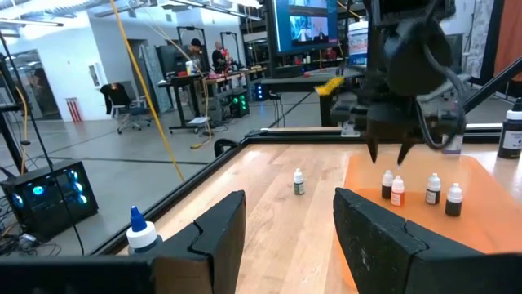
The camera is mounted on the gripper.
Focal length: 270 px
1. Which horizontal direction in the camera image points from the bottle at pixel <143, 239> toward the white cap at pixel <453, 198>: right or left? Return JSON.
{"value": "right"}
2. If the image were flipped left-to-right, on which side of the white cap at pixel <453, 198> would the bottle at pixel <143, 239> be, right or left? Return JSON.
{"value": "right"}
